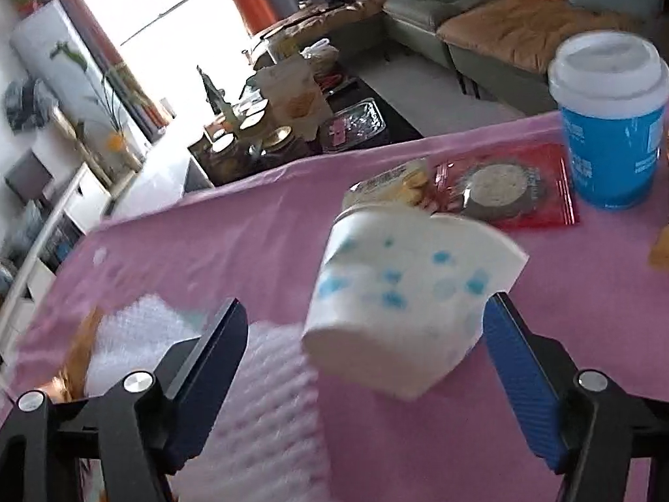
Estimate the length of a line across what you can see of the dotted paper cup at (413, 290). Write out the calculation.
Real span ≈ 7.3 cm
Edges: (379, 391), (440, 213)
Span in the image = √((440 - 379)² + (391 - 213)²) = 188 px
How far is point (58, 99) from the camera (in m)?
2.397
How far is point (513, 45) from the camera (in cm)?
104.4
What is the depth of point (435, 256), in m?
0.144
